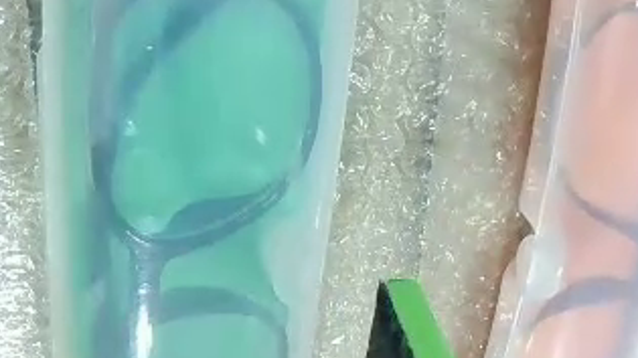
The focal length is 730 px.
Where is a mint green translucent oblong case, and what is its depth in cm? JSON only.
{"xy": [199, 15], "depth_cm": 14.3}
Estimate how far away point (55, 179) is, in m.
0.156
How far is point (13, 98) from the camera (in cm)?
16.5
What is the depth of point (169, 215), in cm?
15.3
